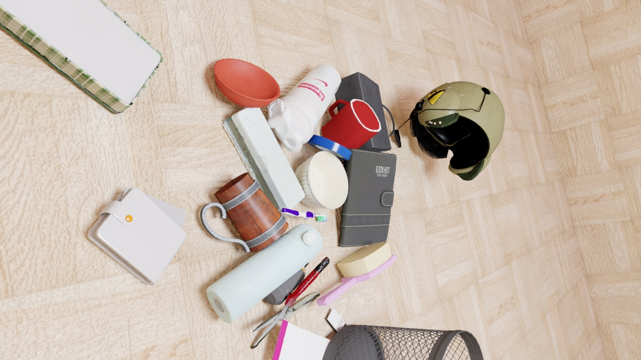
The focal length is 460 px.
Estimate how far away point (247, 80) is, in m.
0.795
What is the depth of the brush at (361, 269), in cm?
91.4
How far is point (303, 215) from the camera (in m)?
0.855
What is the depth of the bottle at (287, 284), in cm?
81.0
